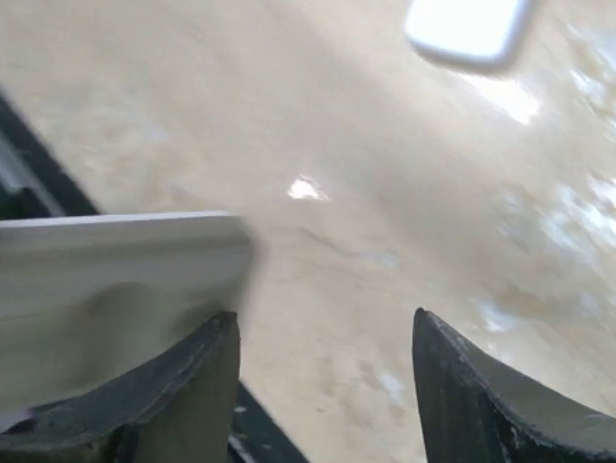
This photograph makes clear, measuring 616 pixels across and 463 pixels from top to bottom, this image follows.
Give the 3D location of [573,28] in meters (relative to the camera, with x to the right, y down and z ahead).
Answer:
(0.127, -0.097, 0.261)

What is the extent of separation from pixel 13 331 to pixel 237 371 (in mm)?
56

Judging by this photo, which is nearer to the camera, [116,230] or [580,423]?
[580,423]

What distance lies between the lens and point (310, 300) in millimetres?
321

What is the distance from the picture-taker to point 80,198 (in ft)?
1.35

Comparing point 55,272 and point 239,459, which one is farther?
point 239,459

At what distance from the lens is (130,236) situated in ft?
0.41

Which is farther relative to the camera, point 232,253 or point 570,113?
point 570,113

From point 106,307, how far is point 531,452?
0.09 meters

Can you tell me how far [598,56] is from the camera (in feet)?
0.84

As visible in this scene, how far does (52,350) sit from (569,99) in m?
0.25

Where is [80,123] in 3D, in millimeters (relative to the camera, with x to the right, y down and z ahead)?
(-168, -79, 413)

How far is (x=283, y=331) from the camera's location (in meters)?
0.33

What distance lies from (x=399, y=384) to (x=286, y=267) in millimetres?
94

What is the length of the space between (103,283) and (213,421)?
0.04 m

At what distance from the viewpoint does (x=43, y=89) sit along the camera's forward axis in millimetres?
433

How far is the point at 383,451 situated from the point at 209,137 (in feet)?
0.72

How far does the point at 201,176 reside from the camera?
36.0 centimetres

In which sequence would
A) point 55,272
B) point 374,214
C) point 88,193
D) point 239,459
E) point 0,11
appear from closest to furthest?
point 55,272 < point 374,214 < point 239,459 < point 88,193 < point 0,11

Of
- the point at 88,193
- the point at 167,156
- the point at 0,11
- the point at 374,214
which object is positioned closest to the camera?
the point at 374,214

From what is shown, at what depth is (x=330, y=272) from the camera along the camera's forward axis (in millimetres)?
315

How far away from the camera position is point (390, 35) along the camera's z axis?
304 millimetres

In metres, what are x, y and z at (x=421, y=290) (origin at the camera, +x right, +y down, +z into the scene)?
(0.061, 0.032, 0.291)
